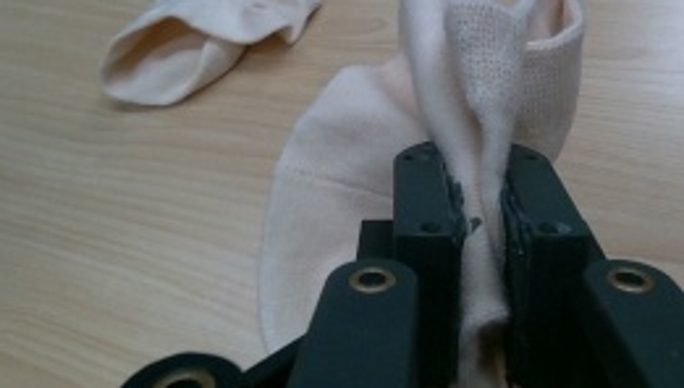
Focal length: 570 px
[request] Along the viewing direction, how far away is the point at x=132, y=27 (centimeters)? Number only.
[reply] 30.0
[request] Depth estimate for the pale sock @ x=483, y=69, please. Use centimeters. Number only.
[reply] 9.6
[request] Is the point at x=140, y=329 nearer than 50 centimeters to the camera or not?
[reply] Yes.
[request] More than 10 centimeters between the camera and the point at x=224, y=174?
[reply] Yes.
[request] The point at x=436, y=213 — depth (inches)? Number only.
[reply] 3.2
